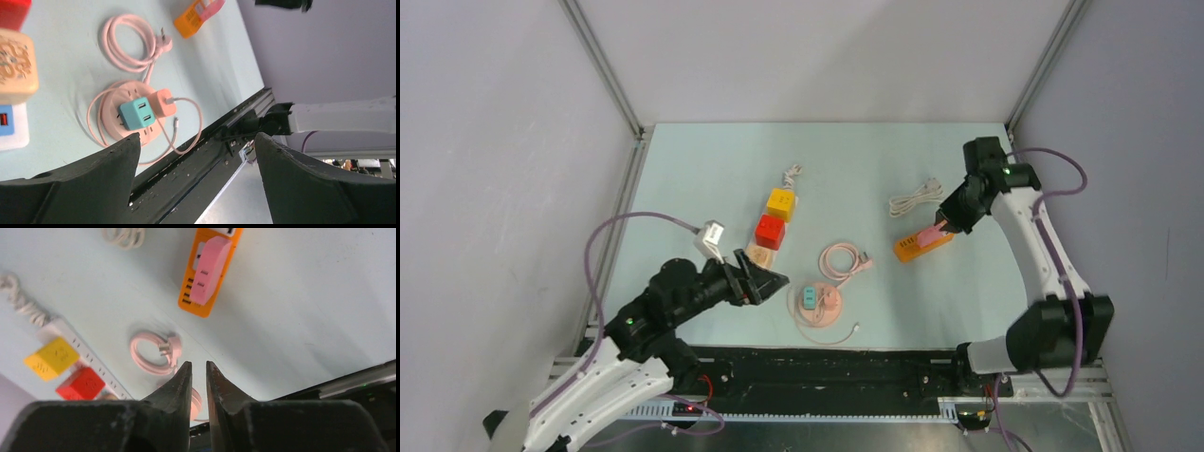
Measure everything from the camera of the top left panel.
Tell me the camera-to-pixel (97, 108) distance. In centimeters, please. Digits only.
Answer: 30.2
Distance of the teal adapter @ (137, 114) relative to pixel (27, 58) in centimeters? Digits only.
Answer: 12.7
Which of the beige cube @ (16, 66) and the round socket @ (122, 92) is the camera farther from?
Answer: round socket
